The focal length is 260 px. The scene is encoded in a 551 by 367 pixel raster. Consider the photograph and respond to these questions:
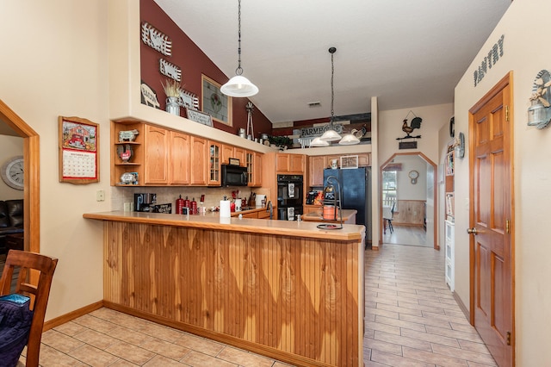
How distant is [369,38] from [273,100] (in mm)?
2562

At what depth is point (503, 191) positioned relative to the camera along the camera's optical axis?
6.31ft

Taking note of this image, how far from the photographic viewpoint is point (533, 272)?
153 cm

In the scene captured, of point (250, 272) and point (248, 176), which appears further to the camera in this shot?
point (248, 176)

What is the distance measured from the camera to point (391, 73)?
4703mm

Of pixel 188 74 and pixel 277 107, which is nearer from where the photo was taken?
pixel 188 74

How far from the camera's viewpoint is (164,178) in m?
3.38

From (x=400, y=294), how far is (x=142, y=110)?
3.92 metres

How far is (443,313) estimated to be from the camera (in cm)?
290

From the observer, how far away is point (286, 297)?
2090 millimetres

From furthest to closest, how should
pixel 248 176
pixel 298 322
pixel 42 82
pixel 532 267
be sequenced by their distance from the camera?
pixel 248 176 > pixel 42 82 > pixel 298 322 > pixel 532 267

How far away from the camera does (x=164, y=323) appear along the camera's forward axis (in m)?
2.62

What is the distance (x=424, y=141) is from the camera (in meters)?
5.98

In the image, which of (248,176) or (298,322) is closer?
(298,322)

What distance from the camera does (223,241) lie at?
234cm

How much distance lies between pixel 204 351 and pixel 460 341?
2.26 meters

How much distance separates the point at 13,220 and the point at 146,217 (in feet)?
15.6

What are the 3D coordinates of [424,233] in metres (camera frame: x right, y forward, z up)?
(4.37, 7.71, -1.48)

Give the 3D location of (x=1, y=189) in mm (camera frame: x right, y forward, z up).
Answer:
(-5692, 5434, -116)

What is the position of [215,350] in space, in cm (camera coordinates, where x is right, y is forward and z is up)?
(-51, 223, -142)

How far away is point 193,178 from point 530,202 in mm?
3603

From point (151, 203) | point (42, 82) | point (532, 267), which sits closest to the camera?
point (532, 267)

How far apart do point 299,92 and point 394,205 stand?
5.83m
